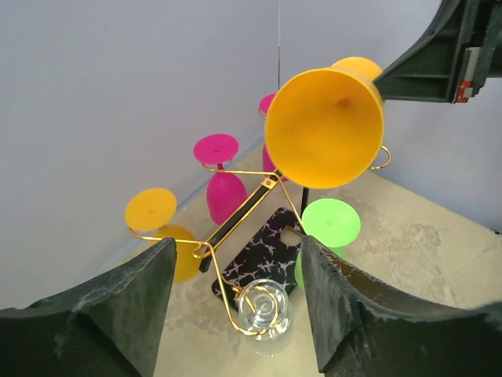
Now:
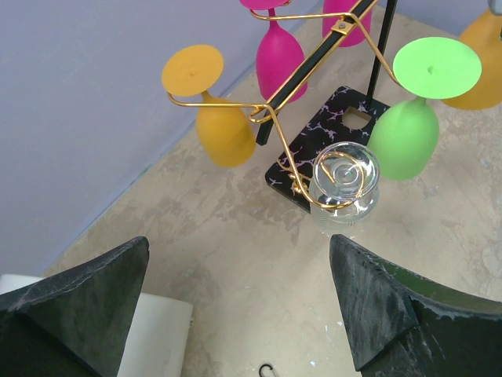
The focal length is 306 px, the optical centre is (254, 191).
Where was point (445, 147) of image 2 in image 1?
[364, 263]
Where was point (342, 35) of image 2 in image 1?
[268, 189]
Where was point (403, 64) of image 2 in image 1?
[309, 217]
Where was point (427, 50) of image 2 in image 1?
[325, 208]
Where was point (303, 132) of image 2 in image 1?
[247, 246]
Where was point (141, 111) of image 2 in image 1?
[102, 223]
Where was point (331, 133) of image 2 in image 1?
[271, 248]
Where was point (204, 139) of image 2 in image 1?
hidden
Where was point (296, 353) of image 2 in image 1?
out of view
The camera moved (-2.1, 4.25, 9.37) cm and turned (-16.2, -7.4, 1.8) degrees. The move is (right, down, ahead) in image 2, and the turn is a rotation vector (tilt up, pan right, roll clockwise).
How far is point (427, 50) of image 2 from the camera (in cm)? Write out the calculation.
Same point in image 1: (325, 208)
Lens distortion: small
Without the rotation = (325, 208) rotated by (16.2, 7.4, -1.8) degrees = (370, 116)
Disparity in y = 116 − 50 = 66 px
Pixels from centre = 116 − 191 = -75 px
Depth = (focal length × move down − pixels from centre × move ahead) / disparity = (306 × 4.25 − (-75) × 9.37) / 66 = (1300.5 − (-702.75)) / 66 = 2003.25 / 66 = 30.4 cm
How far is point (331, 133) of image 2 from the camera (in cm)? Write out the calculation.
Same point in image 1: (271, 248)
Lens distortion: small
Without the rotation = (271, 248) rotated by (16.2, 7.4, -1.8) degrees = (311, 160)
Disparity in y = 160 − 133 = 27 px
Pixels from centre = 160 − 191 = -31 px
Depth = (focal length × move down − pixels from centre × move ahead) / disparity = (306 × 4.25 − (-31) × 9.37) / 27 = (1300.5 − (-290.47)) / 27 = 1590.97 / 27 = 58.9 cm
